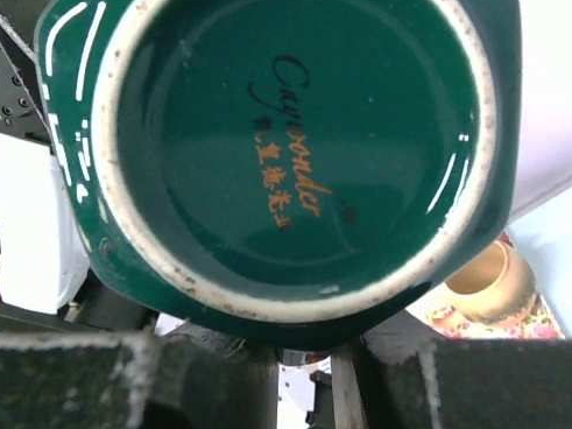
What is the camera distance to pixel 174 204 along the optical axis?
0.246 feet

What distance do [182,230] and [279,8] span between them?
38mm

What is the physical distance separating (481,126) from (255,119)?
36mm

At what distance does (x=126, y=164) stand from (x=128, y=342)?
0.040 metres

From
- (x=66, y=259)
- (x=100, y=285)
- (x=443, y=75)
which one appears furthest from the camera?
(x=100, y=285)

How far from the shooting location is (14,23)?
147 millimetres

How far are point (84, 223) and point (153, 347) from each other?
0.048 metres

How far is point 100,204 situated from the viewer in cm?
7.2

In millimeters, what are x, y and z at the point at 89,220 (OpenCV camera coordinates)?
(-32, 1, 75)

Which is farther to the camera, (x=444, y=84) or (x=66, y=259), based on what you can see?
(x=66, y=259)

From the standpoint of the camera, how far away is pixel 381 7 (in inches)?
2.65

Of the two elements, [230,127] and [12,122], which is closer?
[230,127]

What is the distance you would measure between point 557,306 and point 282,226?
1.832ft

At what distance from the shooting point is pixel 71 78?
0.069 metres

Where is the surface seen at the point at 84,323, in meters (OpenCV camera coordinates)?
(-0.182, 0.098, 0.422)

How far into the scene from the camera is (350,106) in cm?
7.2

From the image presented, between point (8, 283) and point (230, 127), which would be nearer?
point (230, 127)

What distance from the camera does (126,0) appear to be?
6.4cm

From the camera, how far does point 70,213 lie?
360mm

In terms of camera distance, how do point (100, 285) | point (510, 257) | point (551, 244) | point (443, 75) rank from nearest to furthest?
point (443, 75)
point (100, 285)
point (510, 257)
point (551, 244)

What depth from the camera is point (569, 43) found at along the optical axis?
1.844ft

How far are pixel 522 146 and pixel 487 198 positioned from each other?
66.2 cm

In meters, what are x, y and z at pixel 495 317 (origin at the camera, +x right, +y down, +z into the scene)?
(0.241, 0.118, 0.513)
